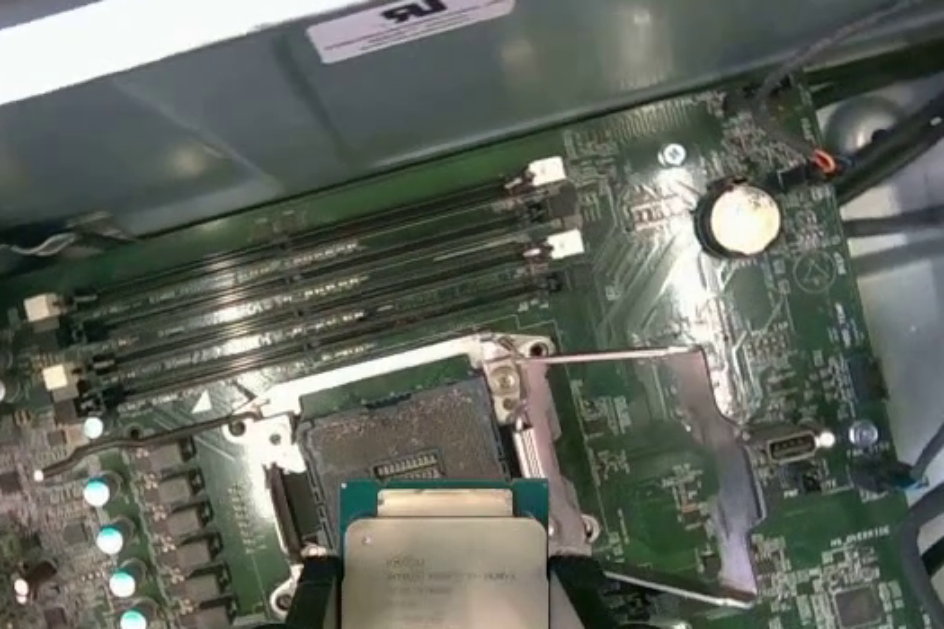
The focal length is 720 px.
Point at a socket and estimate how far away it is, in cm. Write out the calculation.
Position in the image: (398, 450)
Edge pixels: (314, 486), (498, 435)
Size in pixels = √((498 - 314)² + (486 - 435)²) = 191 px
Real size ≈ 5.7 cm
Distance = focal length × real size / size in pixels = 720 × 5.7 / 191 = 21.5 cm
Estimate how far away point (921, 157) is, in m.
0.223
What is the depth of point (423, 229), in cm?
21.2
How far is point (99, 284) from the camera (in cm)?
21.6
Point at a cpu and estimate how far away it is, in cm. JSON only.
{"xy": [441, 608], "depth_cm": 14.8}
